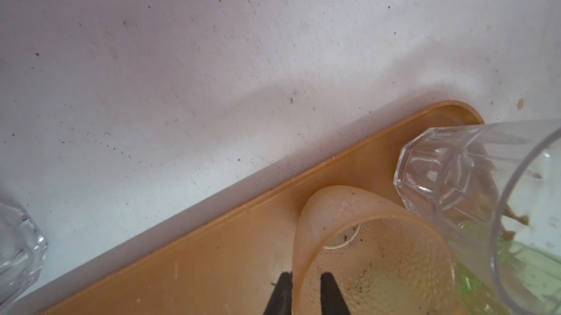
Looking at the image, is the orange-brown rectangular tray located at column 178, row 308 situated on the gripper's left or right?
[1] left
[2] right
[1] left
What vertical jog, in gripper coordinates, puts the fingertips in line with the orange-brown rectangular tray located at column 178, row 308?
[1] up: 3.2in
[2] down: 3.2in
[2] down: 3.2in
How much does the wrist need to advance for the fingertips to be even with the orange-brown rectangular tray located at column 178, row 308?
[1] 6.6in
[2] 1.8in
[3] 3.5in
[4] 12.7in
[2] 1.8in
